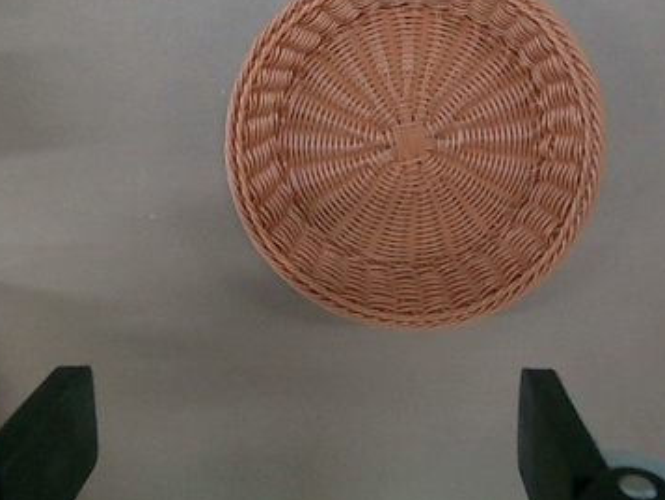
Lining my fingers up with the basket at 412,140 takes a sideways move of five centimetres right.
